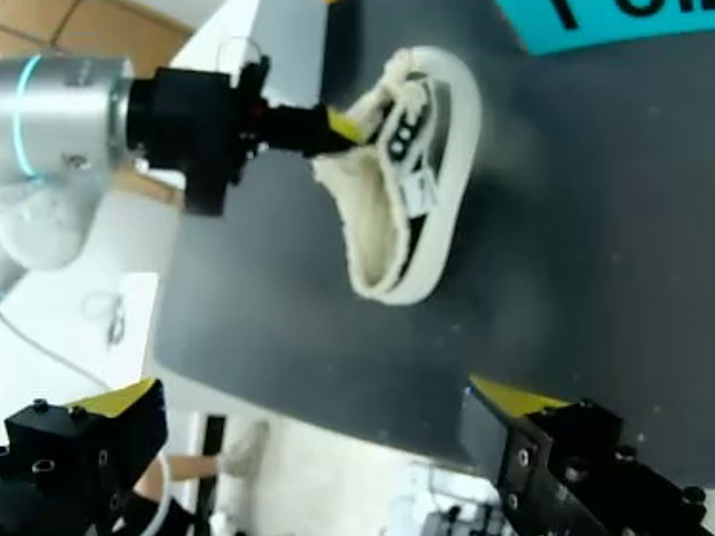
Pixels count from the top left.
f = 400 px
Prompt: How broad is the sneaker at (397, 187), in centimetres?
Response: Side to side, the width of the sneaker at (397, 187) is about 12.1 cm.

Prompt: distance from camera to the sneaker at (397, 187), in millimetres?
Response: The camera is separated from the sneaker at (397, 187) by 312 mm.

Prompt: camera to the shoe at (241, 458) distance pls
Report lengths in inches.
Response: From the lens, the shoe at (241, 458) is about 58.1 in away.

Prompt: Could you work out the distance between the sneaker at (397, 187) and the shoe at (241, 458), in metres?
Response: The real-world distance between the sneaker at (397, 187) and the shoe at (241, 458) is approximately 1.533 m.

